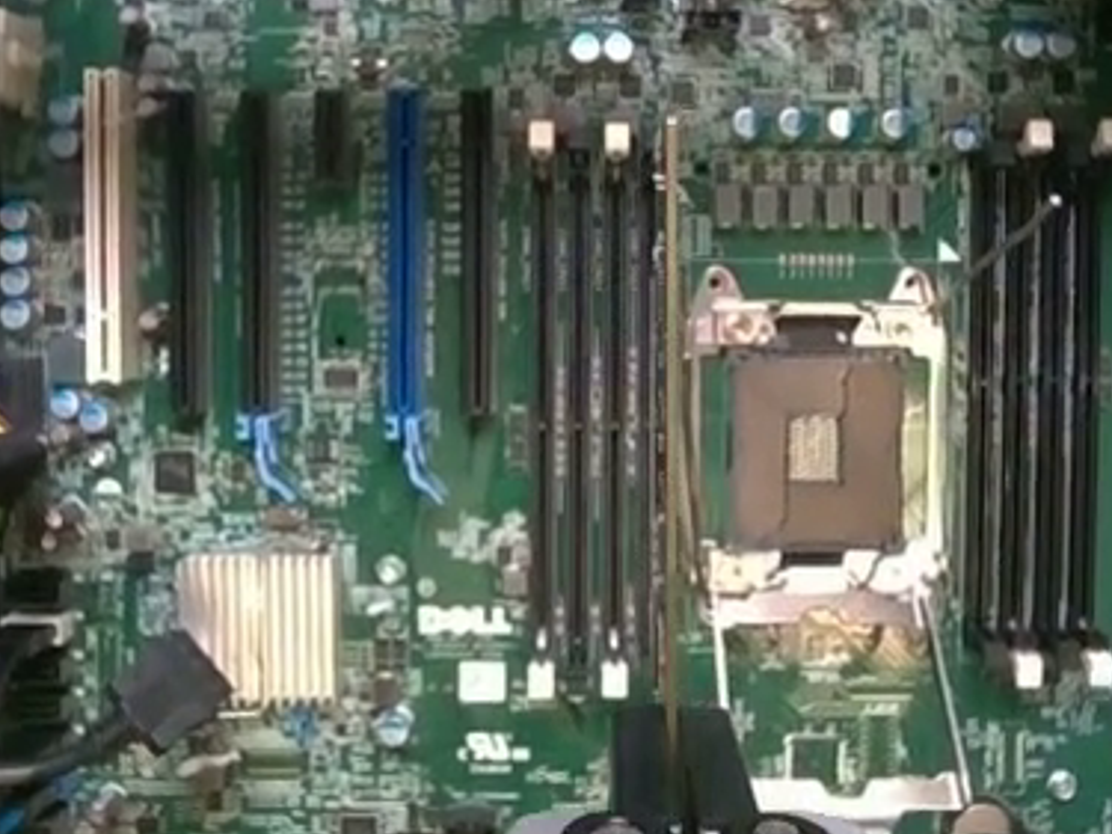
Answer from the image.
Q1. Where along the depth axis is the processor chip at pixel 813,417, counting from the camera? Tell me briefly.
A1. Maybe 33.6 cm.

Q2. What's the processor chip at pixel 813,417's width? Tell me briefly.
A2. Approximately 5.0 cm.

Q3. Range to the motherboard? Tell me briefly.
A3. Roughly 33.4 cm from the viewpoint.

